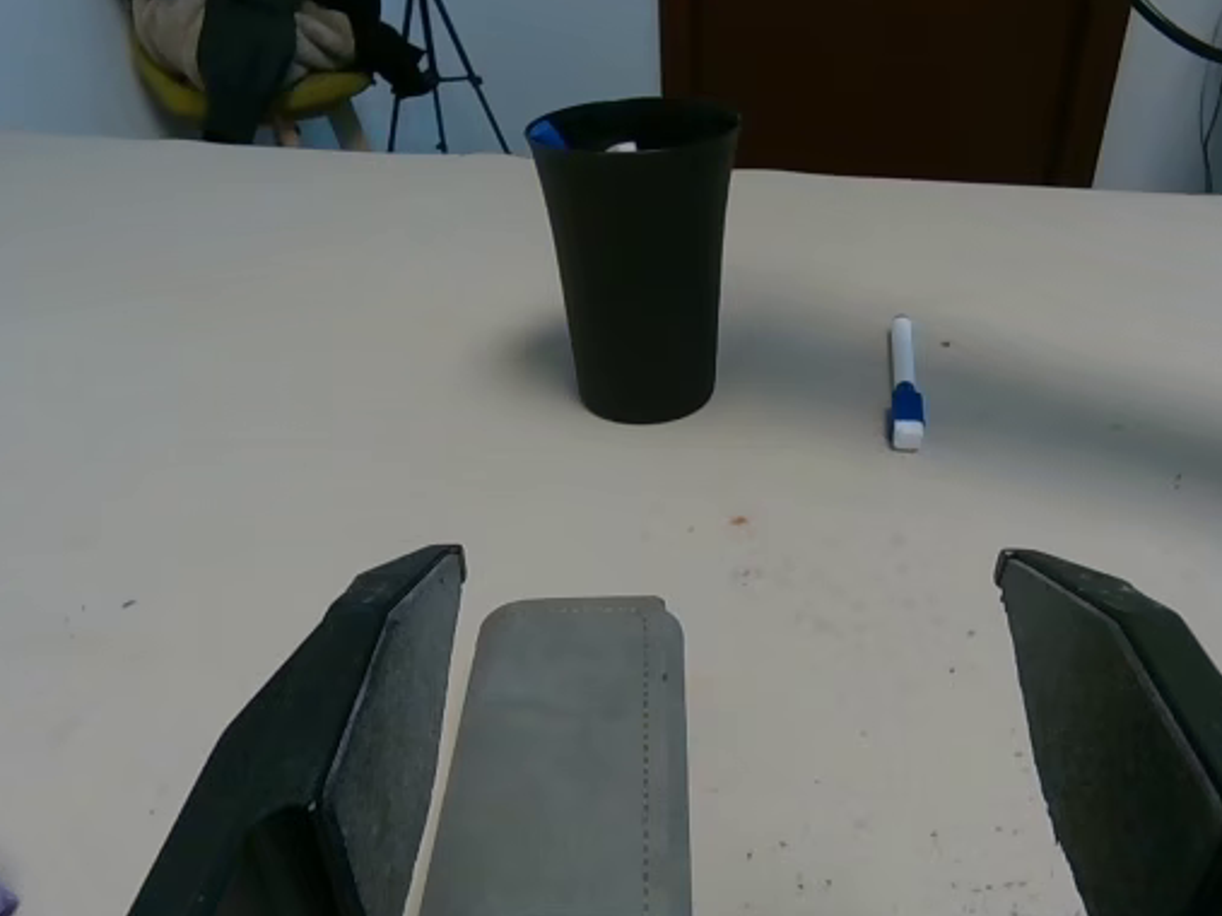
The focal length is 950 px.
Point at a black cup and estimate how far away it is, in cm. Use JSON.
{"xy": [637, 218], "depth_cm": 33.7}
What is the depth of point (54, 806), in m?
0.248
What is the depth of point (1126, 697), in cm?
8.9
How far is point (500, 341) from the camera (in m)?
0.468
